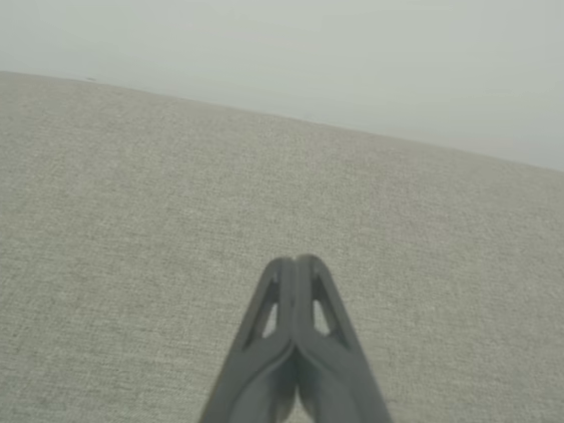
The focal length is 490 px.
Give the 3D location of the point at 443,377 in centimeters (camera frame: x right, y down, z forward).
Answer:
(7.8, 8.0, 22.8)

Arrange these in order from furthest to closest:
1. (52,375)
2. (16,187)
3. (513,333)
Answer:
1. (16,187)
2. (513,333)
3. (52,375)

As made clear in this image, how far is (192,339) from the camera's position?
226 millimetres

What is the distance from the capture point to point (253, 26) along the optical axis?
0.587 m

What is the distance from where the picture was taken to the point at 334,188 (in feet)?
1.166

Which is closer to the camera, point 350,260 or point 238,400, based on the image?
point 238,400

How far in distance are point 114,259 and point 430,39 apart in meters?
0.461

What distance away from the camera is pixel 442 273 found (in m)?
0.288

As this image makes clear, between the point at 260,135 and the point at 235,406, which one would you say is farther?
the point at 260,135

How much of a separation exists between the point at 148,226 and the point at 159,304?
0.062 meters

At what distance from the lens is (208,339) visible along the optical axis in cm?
22.8

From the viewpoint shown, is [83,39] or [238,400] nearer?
[238,400]

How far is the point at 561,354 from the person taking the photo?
0.812ft

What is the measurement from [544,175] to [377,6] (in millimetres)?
265

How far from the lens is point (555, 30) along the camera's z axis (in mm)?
544

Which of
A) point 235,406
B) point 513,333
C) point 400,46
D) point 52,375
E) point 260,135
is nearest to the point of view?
point 235,406

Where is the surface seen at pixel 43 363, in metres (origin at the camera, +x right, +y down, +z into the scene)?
(-0.099, 0.064, 0.208)

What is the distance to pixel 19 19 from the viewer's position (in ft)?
2.025

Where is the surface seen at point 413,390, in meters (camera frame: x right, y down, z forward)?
(0.061, 0.083, 0.220)

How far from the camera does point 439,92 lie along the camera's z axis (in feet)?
1.964

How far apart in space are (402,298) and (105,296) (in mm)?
154

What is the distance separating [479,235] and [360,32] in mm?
336

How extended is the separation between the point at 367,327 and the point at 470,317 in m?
0.061
